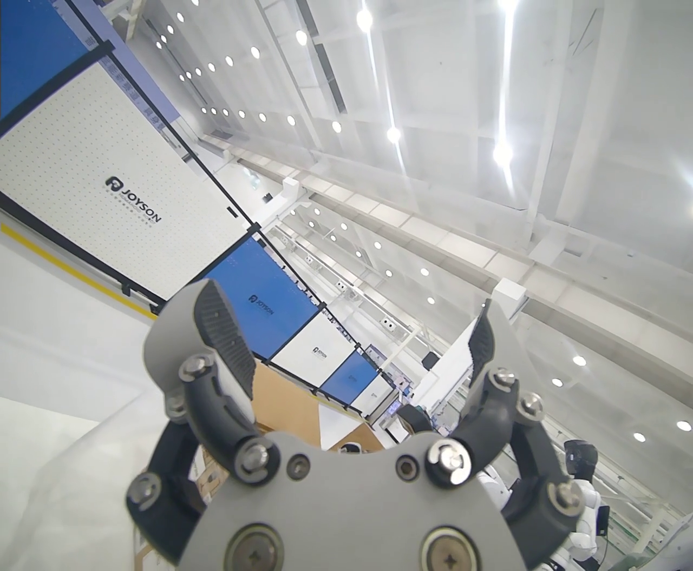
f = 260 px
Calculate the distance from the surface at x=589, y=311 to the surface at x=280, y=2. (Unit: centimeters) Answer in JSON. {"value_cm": 1358}
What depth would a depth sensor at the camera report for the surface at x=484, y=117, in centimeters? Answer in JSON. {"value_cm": 708}
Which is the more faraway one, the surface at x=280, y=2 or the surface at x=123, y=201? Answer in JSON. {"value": "surface at x=280, y=2"}
